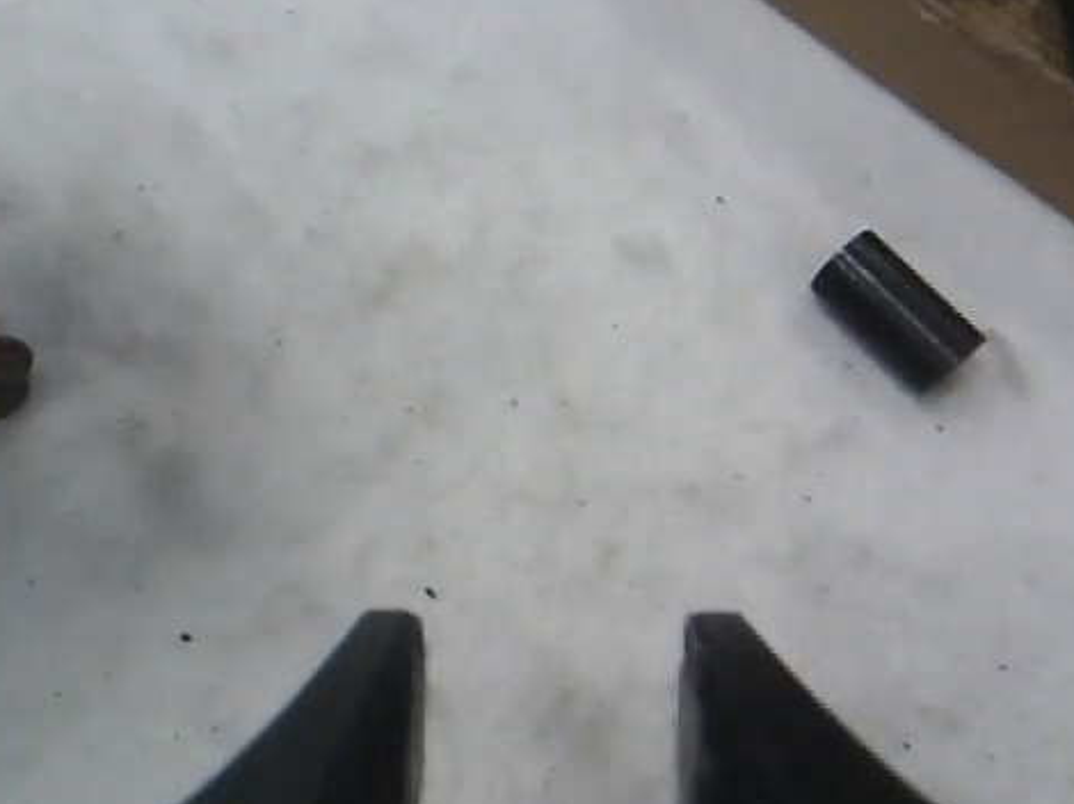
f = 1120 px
Q: What is the true length of the sleeve, not its size in pixels? Tell me briefly.
A: Measured end to end, the sleeve is approximately 3.4 cm.
Q: Would the sleeve make it through a 3 cm-wide passage? Return a boolean.
A: True
Q: Please report the distance between the lens and the sleeve. Tell me briefly.
A: The sleeve is at a depth of 23.1 cm.
Q: Roughly how far is the sleeve at pixel (899, 311) from the box at pixel (922, 58) in the actual scene? Use a full sentence.
A: The direct distance between the sleeve and the box works out to 5.8 cm.
